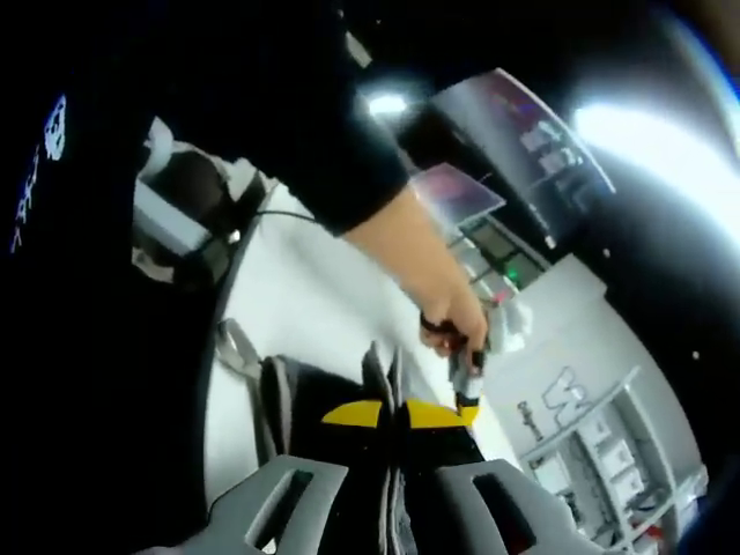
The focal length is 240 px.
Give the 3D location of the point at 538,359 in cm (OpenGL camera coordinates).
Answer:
(183.8, -83.9, -246.6)

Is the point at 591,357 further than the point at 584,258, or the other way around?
the point at 584,258

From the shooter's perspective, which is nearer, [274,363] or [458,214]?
[274,363]

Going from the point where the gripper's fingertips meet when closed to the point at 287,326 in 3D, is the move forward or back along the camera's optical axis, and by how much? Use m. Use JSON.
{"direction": "forward", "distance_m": 0.038}

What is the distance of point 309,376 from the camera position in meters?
0.150

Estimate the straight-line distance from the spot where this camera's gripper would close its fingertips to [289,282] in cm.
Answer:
13.8

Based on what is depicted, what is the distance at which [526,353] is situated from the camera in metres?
2.474

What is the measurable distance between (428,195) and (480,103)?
381 mm

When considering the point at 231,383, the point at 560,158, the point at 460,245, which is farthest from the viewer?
the point at 460,245

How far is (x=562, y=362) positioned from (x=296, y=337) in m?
3.128

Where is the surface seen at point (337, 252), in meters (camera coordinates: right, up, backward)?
(-0.079, 0.060, -0.393)

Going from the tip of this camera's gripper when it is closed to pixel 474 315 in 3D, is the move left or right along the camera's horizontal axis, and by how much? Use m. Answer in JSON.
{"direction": "right", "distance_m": 0.107}

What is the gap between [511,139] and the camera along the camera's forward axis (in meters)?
0.560

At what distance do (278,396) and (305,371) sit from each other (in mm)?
41

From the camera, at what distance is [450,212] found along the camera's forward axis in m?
0.607

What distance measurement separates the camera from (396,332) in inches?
16.27

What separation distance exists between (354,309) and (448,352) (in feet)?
0.530

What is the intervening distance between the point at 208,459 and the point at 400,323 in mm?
429

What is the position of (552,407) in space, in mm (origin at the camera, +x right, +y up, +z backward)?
(1887, -1340, -2074)

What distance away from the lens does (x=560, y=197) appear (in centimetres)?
53.2

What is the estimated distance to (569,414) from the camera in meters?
1.904

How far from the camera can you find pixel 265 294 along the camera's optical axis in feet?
0.539

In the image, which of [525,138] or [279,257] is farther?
[525,138]

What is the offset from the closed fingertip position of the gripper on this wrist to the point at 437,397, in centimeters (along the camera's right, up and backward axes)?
(7.9, -13.1, -26.2)

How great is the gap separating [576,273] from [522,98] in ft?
9.298

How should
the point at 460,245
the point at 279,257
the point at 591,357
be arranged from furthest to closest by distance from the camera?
1. the point at 460,245
2. the point at 591,357
3. the point at 279,257

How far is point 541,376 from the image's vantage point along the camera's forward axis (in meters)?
2.340
